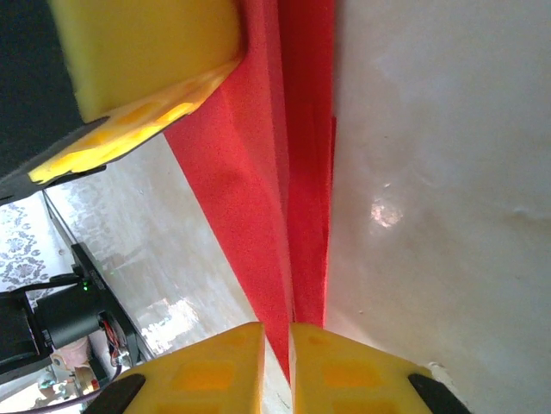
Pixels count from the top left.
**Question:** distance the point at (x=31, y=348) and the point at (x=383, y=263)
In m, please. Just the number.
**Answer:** 0.399

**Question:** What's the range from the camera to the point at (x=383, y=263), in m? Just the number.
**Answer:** 0.084

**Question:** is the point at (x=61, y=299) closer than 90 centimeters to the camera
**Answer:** yes

